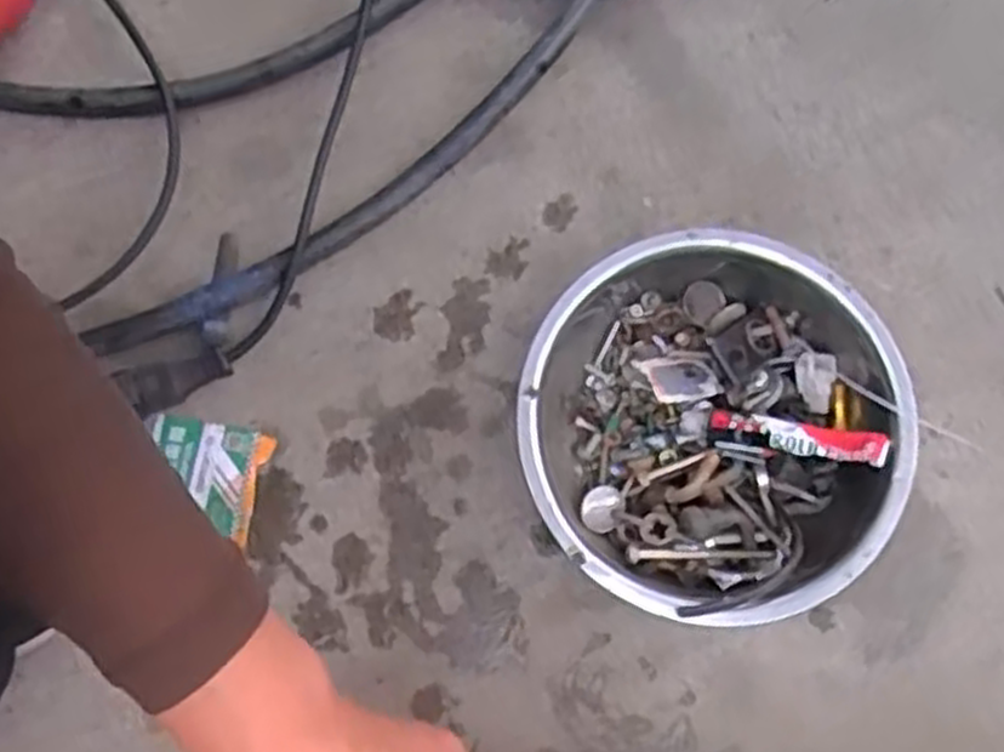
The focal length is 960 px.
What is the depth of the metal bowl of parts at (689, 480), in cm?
49.7
